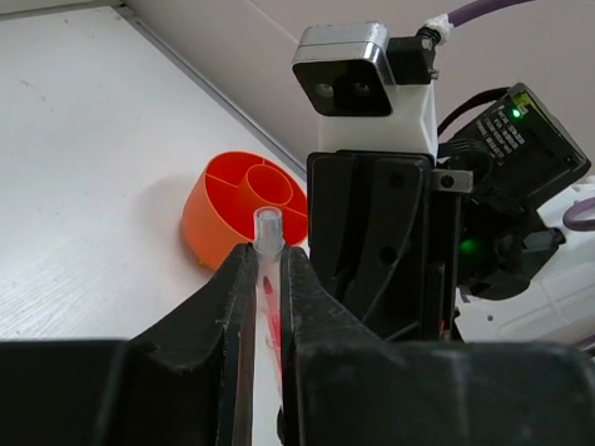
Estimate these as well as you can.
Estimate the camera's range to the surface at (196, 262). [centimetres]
I'd say 60.2 centimetres.

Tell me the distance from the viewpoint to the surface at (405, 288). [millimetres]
Its depth is about 227 millimetres.

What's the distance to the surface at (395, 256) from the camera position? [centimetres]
About 21.1 centimetres from the camera.

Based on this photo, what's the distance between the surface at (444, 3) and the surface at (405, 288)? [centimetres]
It's about 59.0 centimetres.

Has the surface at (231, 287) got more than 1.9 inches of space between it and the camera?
yes

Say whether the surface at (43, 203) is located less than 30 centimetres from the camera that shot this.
no

